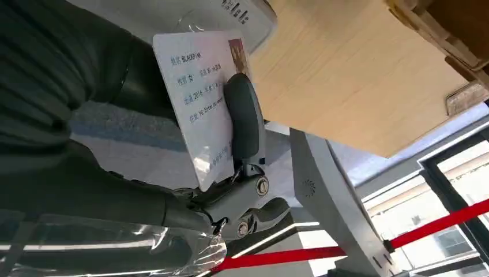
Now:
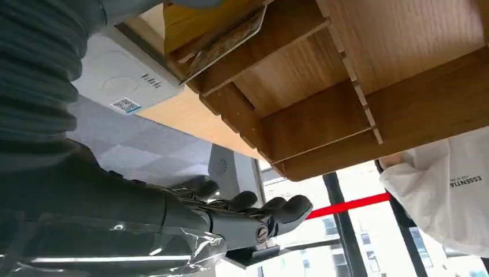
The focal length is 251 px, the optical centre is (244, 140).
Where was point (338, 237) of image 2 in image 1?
[476, 254]
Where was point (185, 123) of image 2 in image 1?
[278, 105]
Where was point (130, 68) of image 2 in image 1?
out of view
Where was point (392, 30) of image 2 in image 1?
out of view
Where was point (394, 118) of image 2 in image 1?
out of view
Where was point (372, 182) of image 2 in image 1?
out of view
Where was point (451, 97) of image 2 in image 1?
out of view
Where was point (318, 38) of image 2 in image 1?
out of view
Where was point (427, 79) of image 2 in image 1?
out of view
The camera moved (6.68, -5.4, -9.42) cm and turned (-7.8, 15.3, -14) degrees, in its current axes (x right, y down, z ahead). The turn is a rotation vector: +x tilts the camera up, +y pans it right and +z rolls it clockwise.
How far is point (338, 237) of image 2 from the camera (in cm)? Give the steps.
In image 1: (476, 254)
Lens distortion: small
Without the rotation = (476, 254) rotated by (7.8, -15.3, 14) degrees = (345, 235)
Parallax in x = 345 - 338 = 7 px, too small to triangulate
Estimated depth ≈ 321.2 cm
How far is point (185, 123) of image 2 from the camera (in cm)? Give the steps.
In image 1: (278, 105)
Lens distortion: small
Without the rotation = (278, 105) rotated by (7.8, -15.3, 14) degrees = (223, 71)
Parallax in y = 71 - 123 = -52 px
Pixels from centre = 71 - 140 = -69 px
Depth = (focal length × move down - pixels from centre × move ahead) / parallax = (251 × (-5.4) - (-69) × (-9.42)) / (-52) = (-1355.4 - 649.98) / (-52) = -2005.38 / (-52) = 38.6 cm
